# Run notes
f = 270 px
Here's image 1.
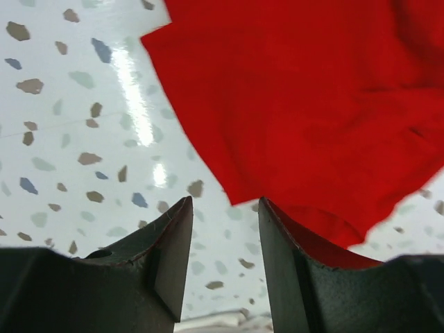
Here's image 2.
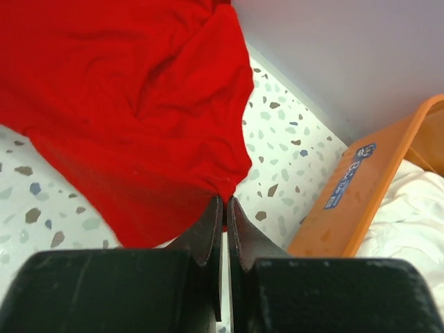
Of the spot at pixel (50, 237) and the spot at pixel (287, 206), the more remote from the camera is the spot at pixel (287, 206).
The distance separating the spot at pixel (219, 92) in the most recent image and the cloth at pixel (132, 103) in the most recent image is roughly 5.2 inches.
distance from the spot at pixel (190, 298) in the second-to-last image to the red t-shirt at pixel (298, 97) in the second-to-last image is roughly 10.1 inches
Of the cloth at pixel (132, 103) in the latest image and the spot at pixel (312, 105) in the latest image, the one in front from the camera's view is the cloth at pixel (132, 103) in the latest image.
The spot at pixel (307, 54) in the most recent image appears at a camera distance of 17.7 inches.
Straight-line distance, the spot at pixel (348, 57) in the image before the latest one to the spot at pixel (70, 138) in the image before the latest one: 9.7 inches.
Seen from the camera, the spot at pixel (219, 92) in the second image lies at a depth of 16.7 inches.
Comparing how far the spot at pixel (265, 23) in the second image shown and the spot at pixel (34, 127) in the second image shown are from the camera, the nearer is the spot at pixel (34, 127) in the second image shown.
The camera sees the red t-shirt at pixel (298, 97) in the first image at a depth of 9.1 inches.
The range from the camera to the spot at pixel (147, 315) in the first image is 2.7 inches.
